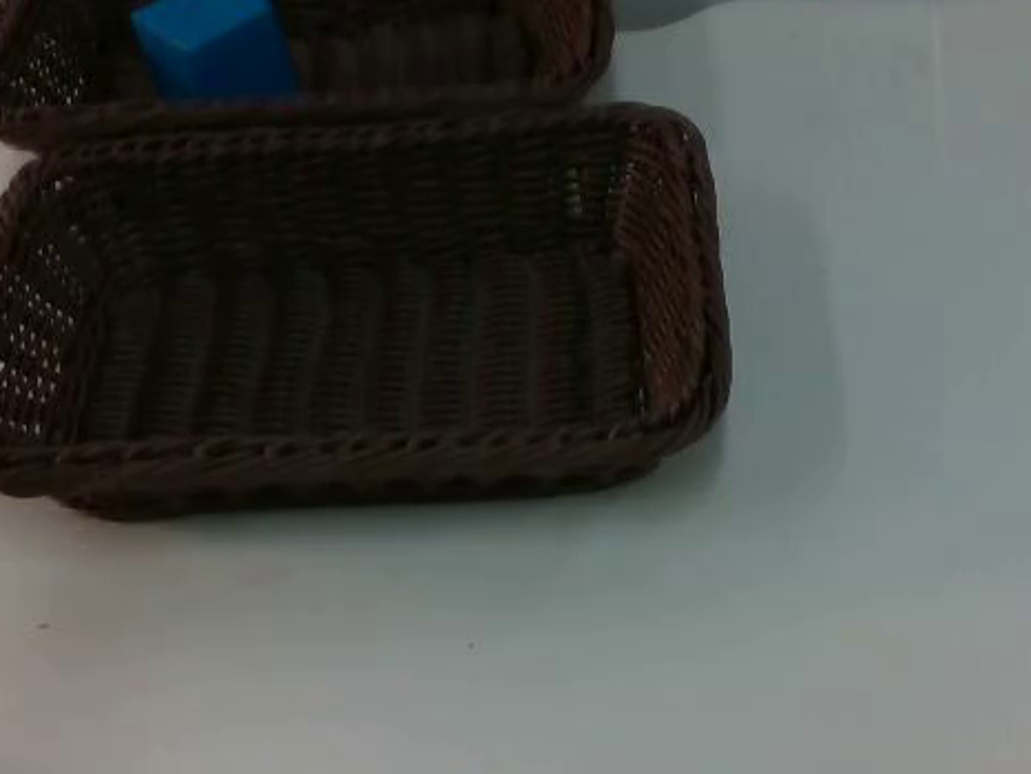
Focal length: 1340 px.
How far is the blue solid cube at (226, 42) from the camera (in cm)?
62.5
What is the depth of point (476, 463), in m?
0.457
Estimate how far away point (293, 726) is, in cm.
45.5
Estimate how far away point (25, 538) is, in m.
0.521
